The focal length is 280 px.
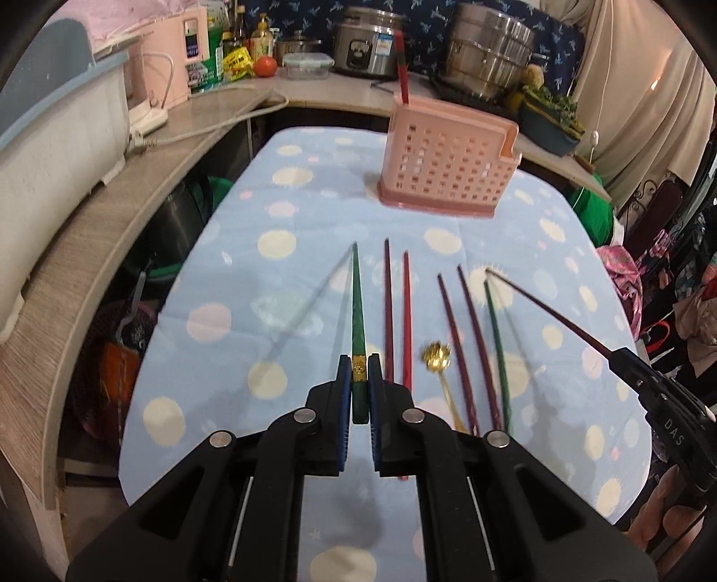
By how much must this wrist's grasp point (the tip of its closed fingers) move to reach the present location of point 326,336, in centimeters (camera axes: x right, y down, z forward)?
(-2.9, 0.7, 11.8)

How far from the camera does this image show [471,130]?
0.871 feet

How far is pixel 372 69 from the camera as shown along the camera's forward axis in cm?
65.3

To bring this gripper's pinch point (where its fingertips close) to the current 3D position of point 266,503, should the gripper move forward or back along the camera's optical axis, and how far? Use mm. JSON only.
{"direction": "back", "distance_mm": 89}

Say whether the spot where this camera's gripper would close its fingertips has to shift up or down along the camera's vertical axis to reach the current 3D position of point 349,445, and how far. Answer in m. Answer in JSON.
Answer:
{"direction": "down", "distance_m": 0.089}

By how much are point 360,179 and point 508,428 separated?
380 mm

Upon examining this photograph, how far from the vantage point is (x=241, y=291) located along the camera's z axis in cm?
26.2

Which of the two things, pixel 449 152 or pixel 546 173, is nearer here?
pixel 449 152

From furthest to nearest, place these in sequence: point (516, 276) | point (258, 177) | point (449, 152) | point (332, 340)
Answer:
1. point (258, 177)
2. point (516, 276)
3. point (449, 152)
4. point (332, 340)

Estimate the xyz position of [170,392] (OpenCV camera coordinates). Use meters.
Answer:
(-0.170, 0.092, 0.192)

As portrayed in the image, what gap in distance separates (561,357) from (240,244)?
1.327 feet

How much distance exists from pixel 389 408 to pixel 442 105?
1.208ft

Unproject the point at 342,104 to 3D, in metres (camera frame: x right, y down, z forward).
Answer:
(-0.039, -0.418, 0.518)

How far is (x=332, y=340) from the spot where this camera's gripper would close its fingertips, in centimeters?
11.9

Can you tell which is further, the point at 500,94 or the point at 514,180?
the point at 500,94

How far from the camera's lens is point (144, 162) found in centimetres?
27.7

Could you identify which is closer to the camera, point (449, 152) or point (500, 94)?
point (449, 152)

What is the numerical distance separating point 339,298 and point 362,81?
2.521 ft

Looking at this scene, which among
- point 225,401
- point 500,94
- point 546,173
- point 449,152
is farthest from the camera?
point 546,173

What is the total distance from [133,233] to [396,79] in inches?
35.73

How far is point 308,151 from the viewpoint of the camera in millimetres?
434

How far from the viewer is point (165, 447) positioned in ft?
0.54

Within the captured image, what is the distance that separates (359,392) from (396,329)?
0.16m

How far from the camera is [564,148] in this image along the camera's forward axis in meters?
0.60

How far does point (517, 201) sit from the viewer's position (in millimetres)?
433

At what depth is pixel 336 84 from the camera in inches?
24.09

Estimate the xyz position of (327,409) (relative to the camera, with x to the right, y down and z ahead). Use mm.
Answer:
(-10, 38, 82)
